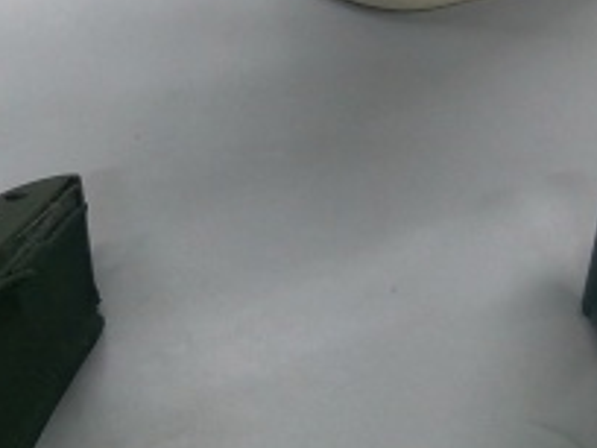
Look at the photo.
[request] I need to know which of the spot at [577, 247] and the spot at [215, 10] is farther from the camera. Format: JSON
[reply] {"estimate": "spot at [215, 10]"}
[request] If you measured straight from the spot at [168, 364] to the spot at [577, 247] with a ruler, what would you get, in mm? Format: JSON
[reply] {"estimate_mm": 71}
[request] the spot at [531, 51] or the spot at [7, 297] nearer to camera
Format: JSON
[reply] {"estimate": "spot at [7, 297]"}
